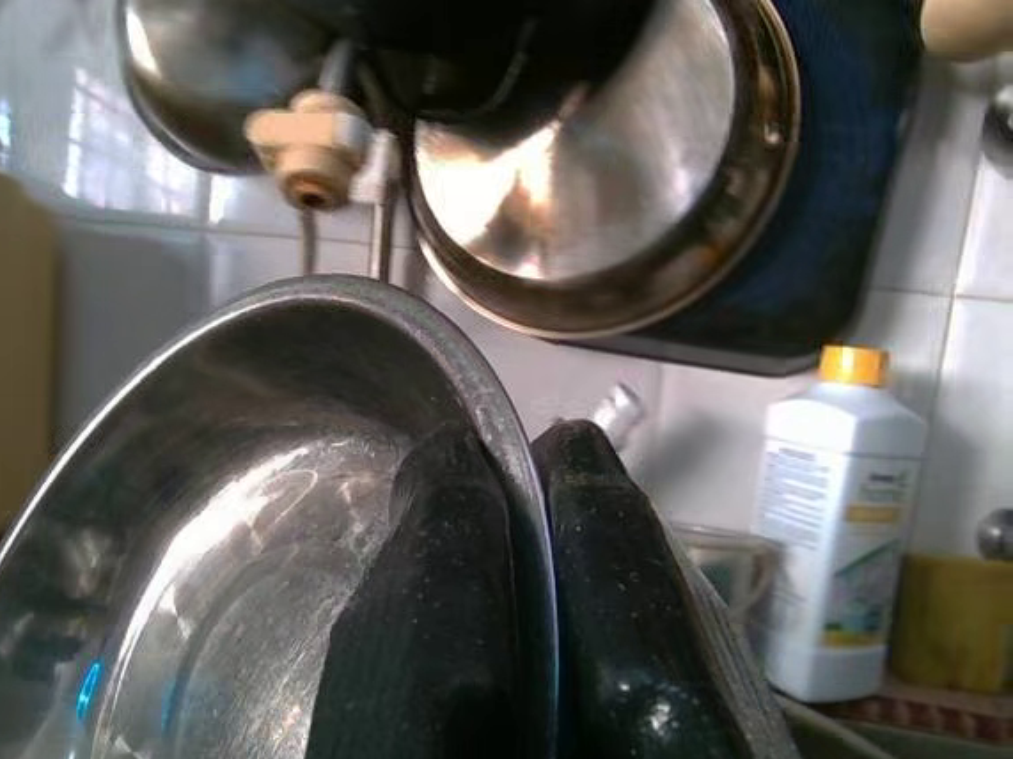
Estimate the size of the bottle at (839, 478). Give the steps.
True size: about 22.6 cm
Edges: (812, 702), (855, 348)
Apparent size = sqrt((855 - 812)^2 + (702 - 348)^2) = 357 px
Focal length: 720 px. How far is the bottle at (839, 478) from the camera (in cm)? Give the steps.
Depth = focal length * true size / apparent size = 720 * 22.6 / 357 = 45.6 cm
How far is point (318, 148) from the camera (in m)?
0.365
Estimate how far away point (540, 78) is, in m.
0.463
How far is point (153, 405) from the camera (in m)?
0.169
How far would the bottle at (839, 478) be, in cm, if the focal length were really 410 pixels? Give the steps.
Depth = focal length * true size / apparent size = 410 * 22.6 / 357 = 26.0 cm
